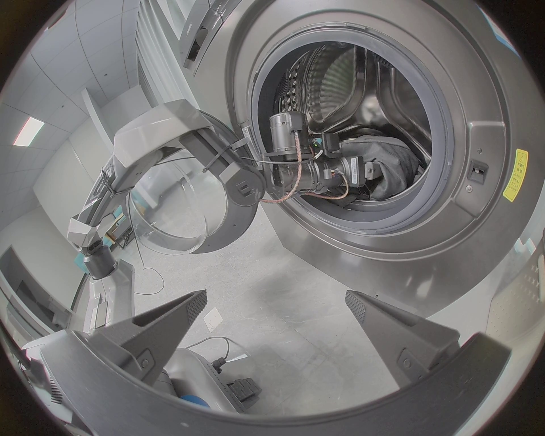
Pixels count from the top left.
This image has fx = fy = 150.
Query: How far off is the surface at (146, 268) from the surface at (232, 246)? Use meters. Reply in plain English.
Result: Straight line: 0.92 meters.
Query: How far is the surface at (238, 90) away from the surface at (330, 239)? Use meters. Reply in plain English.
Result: Around 0.38 meters, point to point.
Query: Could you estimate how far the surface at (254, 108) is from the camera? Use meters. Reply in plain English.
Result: Depth: 0.23 meters.
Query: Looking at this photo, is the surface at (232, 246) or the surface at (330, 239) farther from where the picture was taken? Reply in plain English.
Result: The surface at (232, 246) lies farther out.
